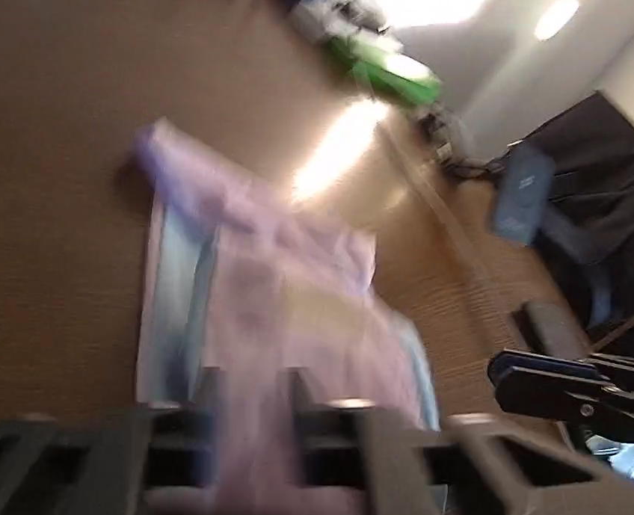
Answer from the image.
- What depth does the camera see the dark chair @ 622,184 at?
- I'd estimate 885 mm.
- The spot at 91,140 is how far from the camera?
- Roughly 302 mm from the viewpoint.
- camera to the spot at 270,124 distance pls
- About 439 mm.
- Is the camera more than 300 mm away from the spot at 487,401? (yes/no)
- yes
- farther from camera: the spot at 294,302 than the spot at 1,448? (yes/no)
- yes
